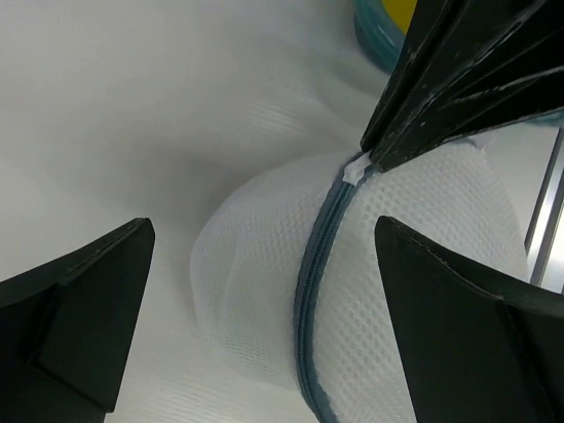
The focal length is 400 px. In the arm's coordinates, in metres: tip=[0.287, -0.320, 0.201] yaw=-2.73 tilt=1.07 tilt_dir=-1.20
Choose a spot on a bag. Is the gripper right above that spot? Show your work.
Bag: at (288, 284)
Where the gripper would land: (255, 236)
Error right in the image ~ 0.013 m
Error up in the image ~ -0.022 m
Image right, in the arm's axes = (cos(yaw), sin(yaw)) = (cos(-2.73), sin(-2.73)) = (-0.916, -0.400)
Image up, in the arm's axes = (-sin(yaw), cos(yaw)) = (0.400, -0.916)
Move = error right * image right + error up * image up = 0.013 * (-0.916, -0.400) + (-0.022) * (0.400, -0.916) = (-0.021, 0.015) m
New position = tip + move = (0.287, -0.320) + (-0.021, 0.015) = (0.266, -0.305) m
Length of the move = sqrt((-0.021)**2 + 0.015**2) = 0.026 m
Lined up (within 0.02 m)? 0.026 >= 0.02, so no
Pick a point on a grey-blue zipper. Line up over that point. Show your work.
Grey-blue zipper: at (355, 170)
Where the gripper would land: (255, 236)
Error right in the image ~ 0.039 m
Error up in the image ~ 0.025 m
Image right, in the arm's axes = (cos(yaw), sin(yaw)) = (cos(-2.73), sin(-2.73)) = (-0.916, -0.400)
Image up, in the arm's axes = (-sin(yaw), cos(yaw)) = (0.400, -0.916)
Move = error right * image right + error up * image up = 0.039 * (-0.916, -0.400) + 0.025 * (0.400, -0.916) = (-0.026, -0.039) m
New position = tip + move = (0.287, -0.320) + (-0.026, -0.039) = (0.261, -0.359) m
Length of the move = sqrt((-0.026)**2 + (-0.039)**2) = 0.047 m
Lined up before the move (within 0.02 m)? 0.047 >= 0.02, so no
